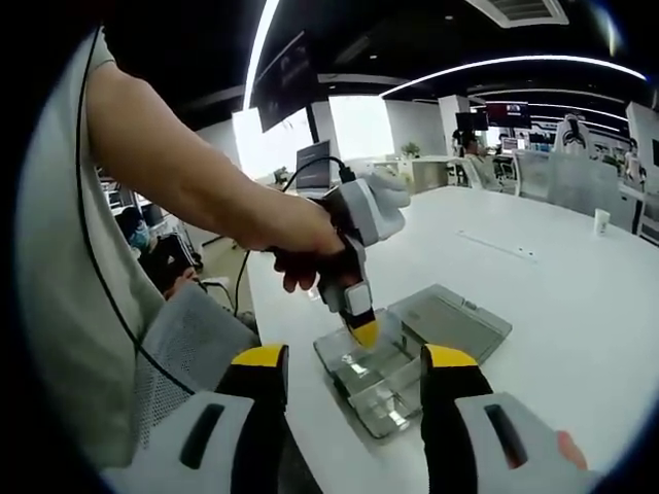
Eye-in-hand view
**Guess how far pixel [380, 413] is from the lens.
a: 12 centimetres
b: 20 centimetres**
b

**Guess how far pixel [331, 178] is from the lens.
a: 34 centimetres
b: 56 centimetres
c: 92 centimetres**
c

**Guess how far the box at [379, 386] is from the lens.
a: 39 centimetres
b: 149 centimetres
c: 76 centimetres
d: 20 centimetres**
d

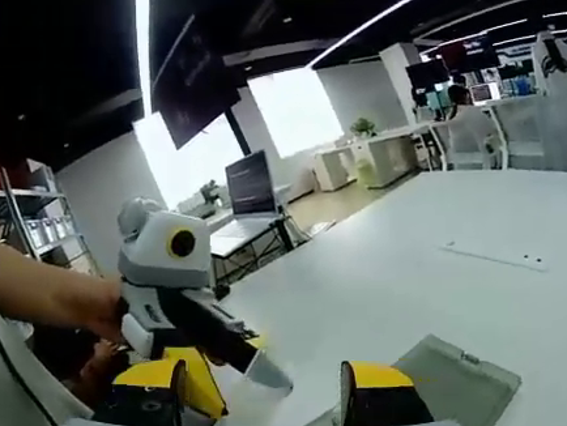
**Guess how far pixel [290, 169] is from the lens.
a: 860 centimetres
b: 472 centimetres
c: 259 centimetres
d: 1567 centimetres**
b

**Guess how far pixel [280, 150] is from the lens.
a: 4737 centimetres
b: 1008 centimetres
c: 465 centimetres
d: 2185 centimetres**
c

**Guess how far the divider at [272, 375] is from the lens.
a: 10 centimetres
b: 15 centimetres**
b

